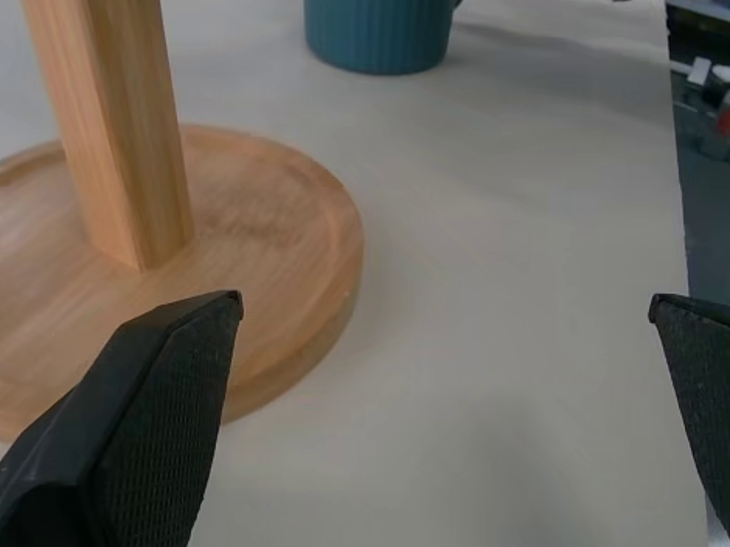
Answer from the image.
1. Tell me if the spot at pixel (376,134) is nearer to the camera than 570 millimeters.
Yes
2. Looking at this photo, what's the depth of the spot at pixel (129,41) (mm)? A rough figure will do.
Approximately 136 millimeters
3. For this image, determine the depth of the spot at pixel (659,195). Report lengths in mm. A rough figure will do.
Approximately 243 millimeters
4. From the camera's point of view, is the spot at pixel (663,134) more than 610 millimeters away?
No
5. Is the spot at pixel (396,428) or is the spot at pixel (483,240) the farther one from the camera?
The spot at pixel (483,240)
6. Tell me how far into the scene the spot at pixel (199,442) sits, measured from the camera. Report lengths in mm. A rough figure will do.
Approximately 86 millimeters
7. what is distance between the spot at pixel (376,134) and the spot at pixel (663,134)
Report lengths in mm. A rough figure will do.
Approximately 139 millimeters
